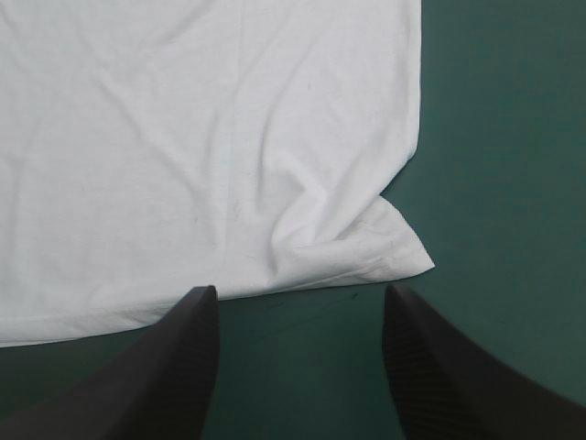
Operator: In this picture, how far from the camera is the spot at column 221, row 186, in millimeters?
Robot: That's 369 millimeters.
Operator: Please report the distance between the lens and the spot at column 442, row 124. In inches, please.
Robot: 13.9 inches.
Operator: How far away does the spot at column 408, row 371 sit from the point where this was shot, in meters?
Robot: The spot at column 408, row 371 sits about 0.099 meters away.
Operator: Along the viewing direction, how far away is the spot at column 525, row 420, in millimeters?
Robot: The depth is 63 millimeters.
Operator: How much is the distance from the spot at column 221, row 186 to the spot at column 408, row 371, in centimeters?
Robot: Approximately 28.7 centimeters.
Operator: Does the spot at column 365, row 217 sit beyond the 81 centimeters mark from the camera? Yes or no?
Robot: No.
